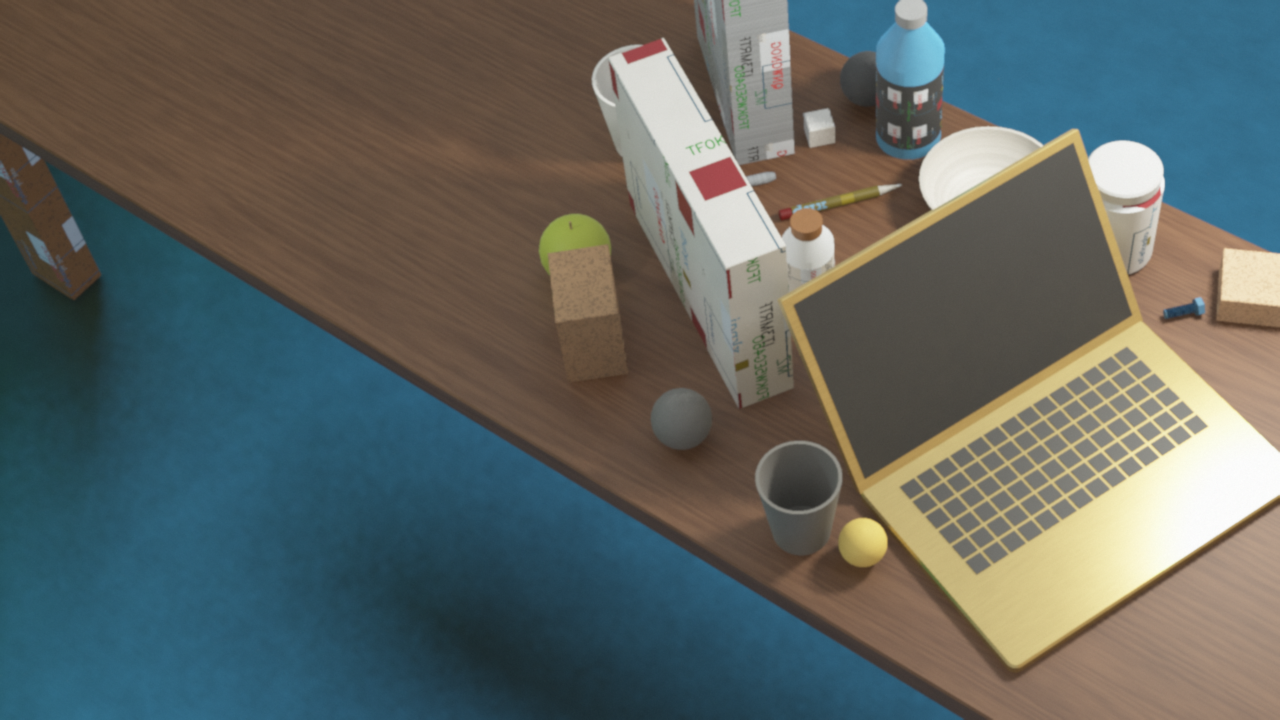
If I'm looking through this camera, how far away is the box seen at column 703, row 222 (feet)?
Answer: Around 5.8 ft
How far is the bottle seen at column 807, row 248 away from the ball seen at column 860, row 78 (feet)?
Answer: Around 0.9 ft
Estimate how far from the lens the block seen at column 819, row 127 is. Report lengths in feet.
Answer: Around 6.7 ft
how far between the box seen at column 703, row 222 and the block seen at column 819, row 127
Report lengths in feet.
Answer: Around 1.1 ft
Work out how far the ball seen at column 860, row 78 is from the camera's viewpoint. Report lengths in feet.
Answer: Around 6.8 ft
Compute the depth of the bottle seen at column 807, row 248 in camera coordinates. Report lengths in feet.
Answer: Around 6.2 ft
